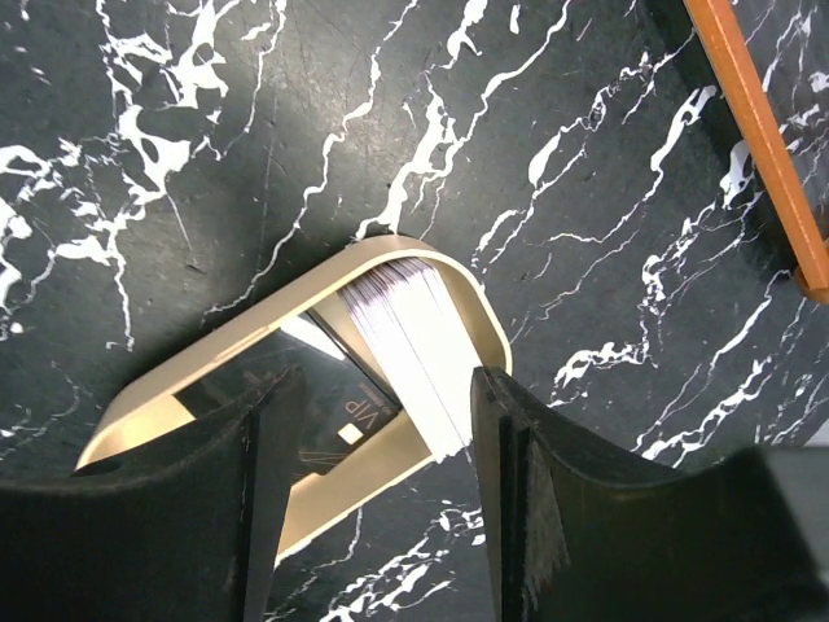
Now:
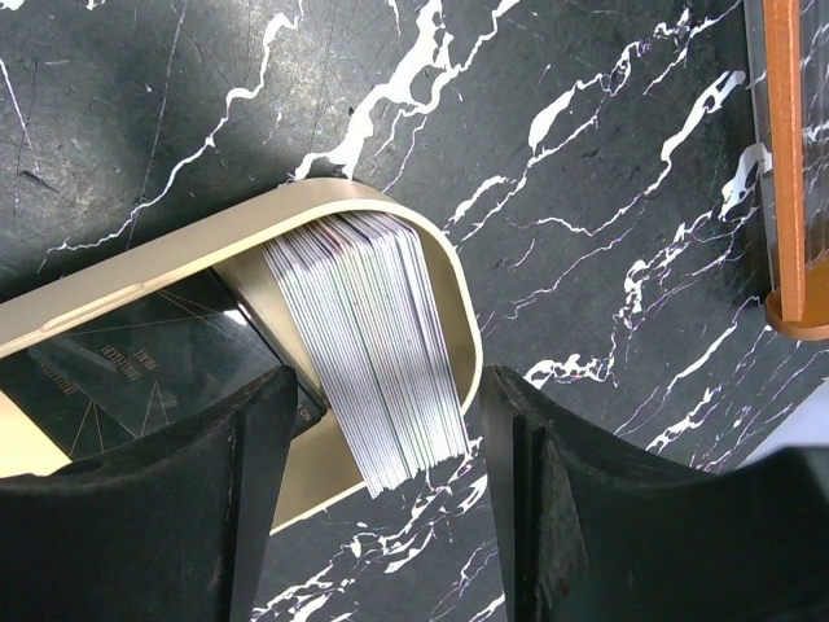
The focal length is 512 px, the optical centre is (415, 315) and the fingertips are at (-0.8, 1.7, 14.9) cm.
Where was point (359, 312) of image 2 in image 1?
[408, 332]
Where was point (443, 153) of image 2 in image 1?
[462, 202]
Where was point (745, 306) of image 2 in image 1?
[775, 280]
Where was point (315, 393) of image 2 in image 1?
[392, 394]
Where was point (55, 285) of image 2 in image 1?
[210, 335]
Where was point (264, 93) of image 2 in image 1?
[328, 187]
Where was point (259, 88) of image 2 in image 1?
[324, 184]
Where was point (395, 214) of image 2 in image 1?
[424, 256]
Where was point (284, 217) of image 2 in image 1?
[349, 270]
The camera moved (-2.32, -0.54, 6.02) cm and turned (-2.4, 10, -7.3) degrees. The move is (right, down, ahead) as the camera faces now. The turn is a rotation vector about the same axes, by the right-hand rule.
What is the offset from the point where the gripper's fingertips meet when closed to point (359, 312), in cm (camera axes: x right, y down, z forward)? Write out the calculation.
Match in image 1: (408, 332)
Lens distortion: small
Corrected for the turn = (408, 332) rotated by (2.4, -10, 7.3) degrees = (317, 304)
Shift in x = 317 − 359 = -42 px
Pixels from centre = 317 − 415 = -98 px
Depth = (focal length × move right − pixels from centre × move ahead) ÷ shift = (512 × (-2.32) − (-98) × 6.02) ÷ (-42) = (-1187.84 − (-589.96)) ÷ (-42) = -597.88 ÷ (-42) = 14.2 cm
Right of the camera = (x − centre x) × depth ÷ focal length = (359 − 415) × 14.2 ÷ 512 = -1.6 cm
Down from the camera = (y − centre y) × depth ÷ focal length = (312 − 315) × 14.2 ÷ 512 = -0.1 cm
From the fingertips = (right, down, depth) − fingertips = (-1.6, -0.1, 14.2) − (-0.8, 1.7, 14.9) = (-0.8, -1.8, -0.7) cm
Would the fingertips close on that exact spot? maybe
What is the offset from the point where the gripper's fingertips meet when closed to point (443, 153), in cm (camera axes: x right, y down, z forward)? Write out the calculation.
Match in image 1: (462, 202)
Lens distortion: small
Corrected for the turn = (462, 202) rotated by (2.4, -10, 7.3) degrees = (388, 181)
Shift in x = 388 − 443 = -55 px
Pixels from centre = 388 − 415 = -27 px
Depth = (focal length × move right − pixels from centre × move ahead) ÷ shift = (512 × (-2.32) − (-27) × 6.02) ÷ (-55) = (-1187.84 − (-162.54)) ÷ (-55) = -1025.3 ÷ (-55) = 18.6 cm
Right of the camera = (x − centre x) × depth ÷ focal length = (443 − 415) × 18.6 ÷ 512 = 1.0 cm
Down from the camera = (y − centre y) × depth ÷ focal length = (153 − 315) × 18.6 ÷ 512 = -5.9 cm
From the fingertips = (right, down, depth) − fingertips = (1.0, -5.9, 18.6) − (-0.8, 1.7, 14.9) = (1.8, -7.6, 3.7) cm
Would the fingertips close on that exact spot? no
